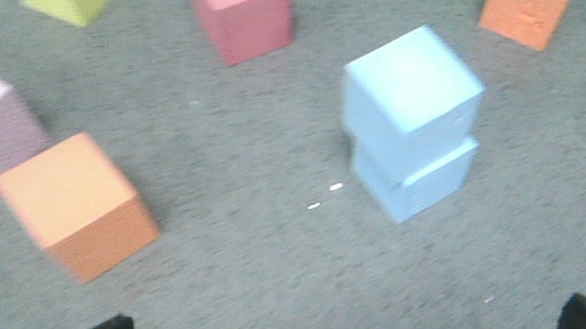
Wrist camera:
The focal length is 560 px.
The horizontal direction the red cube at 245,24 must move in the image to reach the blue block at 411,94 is right.
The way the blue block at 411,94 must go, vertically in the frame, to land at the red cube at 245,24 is up.
